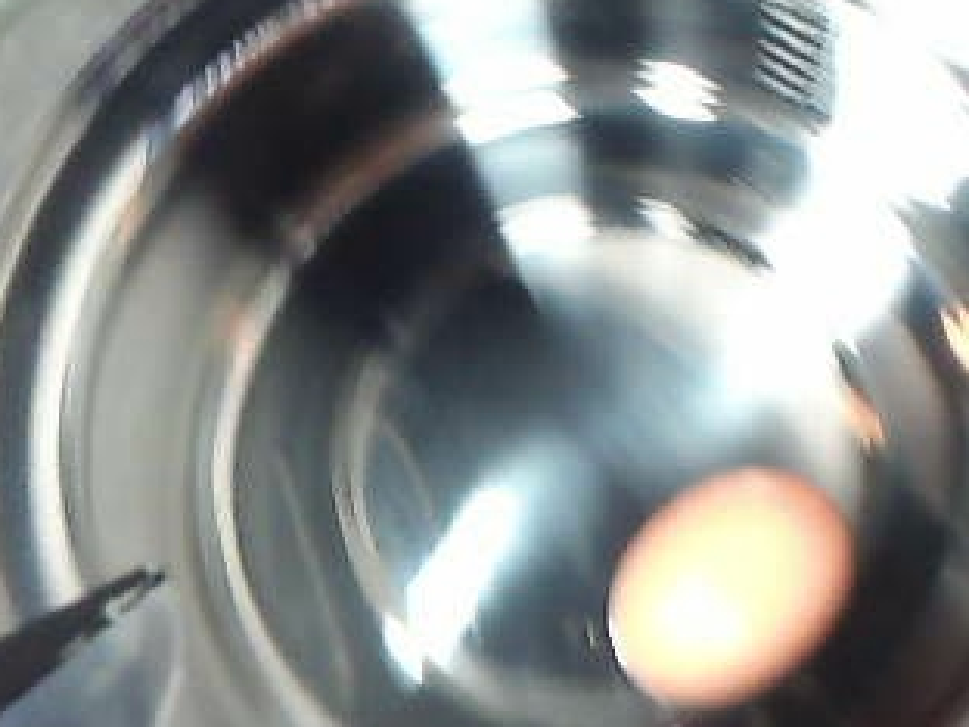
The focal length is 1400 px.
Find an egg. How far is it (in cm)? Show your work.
Pixel: (722, 582)
Endpoints: (625, 675), (833, 502)
Apparent size = sqrt((833 - 625)^2 + (675 - 502)^2) = 271 px
Real size ≈ 6.6 cm
Depth = focal length * real size / apparent size = 1400 * 6.6 / 271 = 34.1 cm
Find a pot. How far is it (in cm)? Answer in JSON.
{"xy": [35, 309], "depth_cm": 27.0}
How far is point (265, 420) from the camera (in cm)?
33.0
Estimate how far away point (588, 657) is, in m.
0.35
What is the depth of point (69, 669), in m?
0.10
